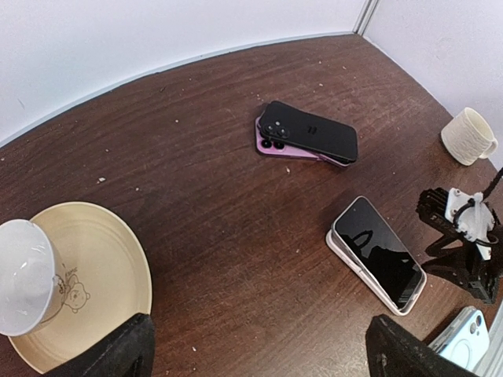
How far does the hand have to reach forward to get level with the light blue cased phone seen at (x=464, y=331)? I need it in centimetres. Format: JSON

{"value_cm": 9.0}

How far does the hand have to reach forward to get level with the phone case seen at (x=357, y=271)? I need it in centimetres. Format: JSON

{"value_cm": 16.9}

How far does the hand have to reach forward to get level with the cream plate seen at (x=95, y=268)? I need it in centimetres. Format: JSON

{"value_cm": 13.0}

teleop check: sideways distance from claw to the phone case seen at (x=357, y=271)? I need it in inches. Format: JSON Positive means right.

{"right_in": 4.6}

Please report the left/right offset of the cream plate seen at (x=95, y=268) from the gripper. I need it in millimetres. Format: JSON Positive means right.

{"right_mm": -184}

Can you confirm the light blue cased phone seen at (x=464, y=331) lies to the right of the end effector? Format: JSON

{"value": true}

